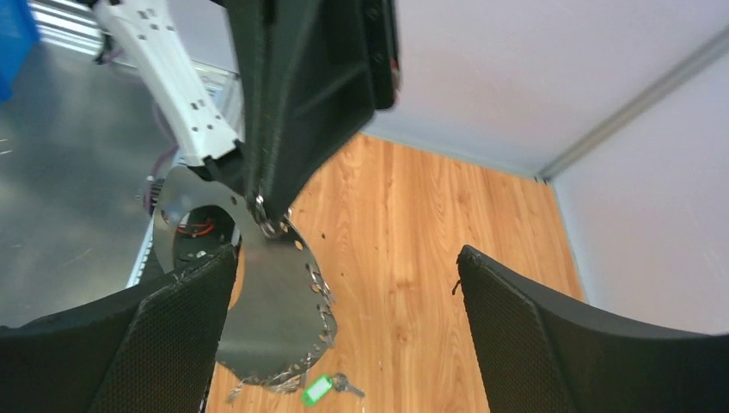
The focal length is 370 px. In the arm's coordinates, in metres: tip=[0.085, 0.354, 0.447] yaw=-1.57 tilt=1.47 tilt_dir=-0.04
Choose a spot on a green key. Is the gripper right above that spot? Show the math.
Green key: pixel (315, 388)
Spot straight below the gripper: (234, 390)
Offset right in the image ~ 0.108 m
Offset up in the image ~ 0.008 m
Image right, in the arm's axes = (cos(yaw), sin(yaw)) = (cos(-1.57), sin(-1.57)) = (0.001, -1.000)
Image up, in the arm's axes = (-sin(yaw), cos(yaw)) = (1.000, 0.001)
Move = offset right * image right + offset up * image up = 0.108 * (0.001, -1.000) + 0.008 * (1.000, 0.001) = (0.008, -0.108) m
New position = tip + move = (0.085, 0.354) + (0.008, -0.108) = (0.093, 0.246) m
Distance to move = sqrt(0.008**2 + (-0.108)**2) = 0.108 m
Lined up (within 0.02 m)? 0.108 >= 0.02, so no
